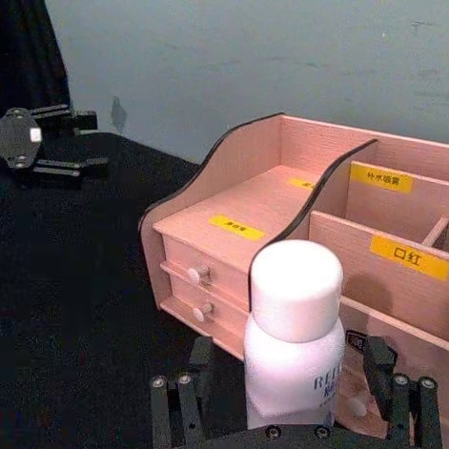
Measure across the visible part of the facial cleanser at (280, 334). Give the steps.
Real size ≈ 4.2 cm
Edges: (244, 334), (344, 334)
Size in the image = 344 − 244 = 100 px
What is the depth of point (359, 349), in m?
0.211
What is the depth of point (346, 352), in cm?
21.9
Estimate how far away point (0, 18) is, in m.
0.754
